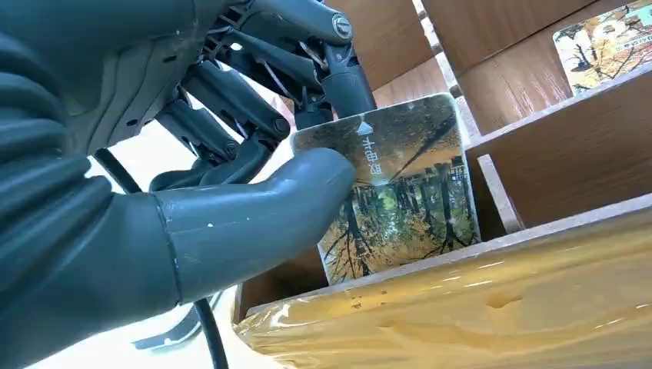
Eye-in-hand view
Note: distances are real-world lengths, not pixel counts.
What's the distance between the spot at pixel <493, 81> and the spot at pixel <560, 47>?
approximately 3.3 centimetres
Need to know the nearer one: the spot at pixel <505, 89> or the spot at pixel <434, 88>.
the spot at pixel <505, 89>
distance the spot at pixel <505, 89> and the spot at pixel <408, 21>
approximately 7.4 centimetres
